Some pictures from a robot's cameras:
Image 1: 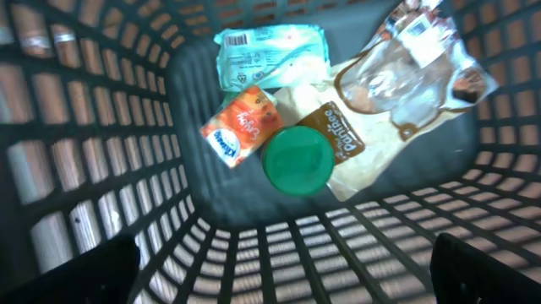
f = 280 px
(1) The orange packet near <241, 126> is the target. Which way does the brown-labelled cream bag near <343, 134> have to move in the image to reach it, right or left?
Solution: left
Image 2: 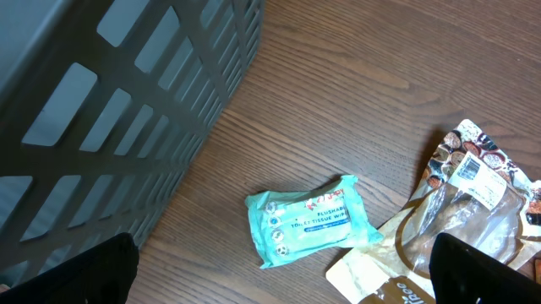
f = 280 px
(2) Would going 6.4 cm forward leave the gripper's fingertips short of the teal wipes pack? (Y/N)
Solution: Y
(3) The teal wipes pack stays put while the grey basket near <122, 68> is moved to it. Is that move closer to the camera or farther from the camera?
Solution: farther
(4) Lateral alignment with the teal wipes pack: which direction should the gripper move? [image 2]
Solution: right
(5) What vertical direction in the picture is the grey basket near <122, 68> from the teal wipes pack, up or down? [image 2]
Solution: up
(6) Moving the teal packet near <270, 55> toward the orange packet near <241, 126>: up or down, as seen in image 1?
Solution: down
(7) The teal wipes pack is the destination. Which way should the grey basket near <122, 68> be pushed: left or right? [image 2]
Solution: right
